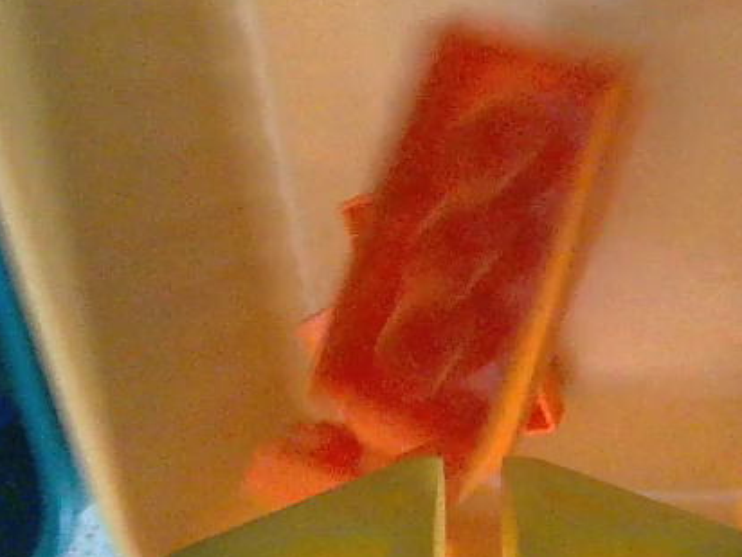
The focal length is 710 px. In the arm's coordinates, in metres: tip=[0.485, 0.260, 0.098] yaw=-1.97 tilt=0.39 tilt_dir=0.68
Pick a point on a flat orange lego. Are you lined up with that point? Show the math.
Flat orange lego: at (478, 249)
Going straight down, the gripper lands at: (580, 296)
Gap right in the image ≈ -0.012 m
Gap up in the image ≈ 0.021 m
Image right, in the arm's axes = (cos(yaw), sin(yaw)) = (cos(-1.97), sin(-1.97)) = (-0.389, -0.921)
Image up, in the arm's axes = (-sin(yaw), cos(yaw)) = (0.921, -0.389)
Move = gap right * image right + gap up * image up = -0.012 * (-0.389, -0.921) + 0.021 * (0.921, -0.389) = (0.024, 0.003) m
Goal = tip + move = (0.485, 0.260) + (0.024, 0.003) = (0.509, 0.263) m
Distance to move = sqrt(0.024^2 + 0.003^2) = 0.024 m
Lined up (within 0.02 m)? 0.024 >= 0.02, so no
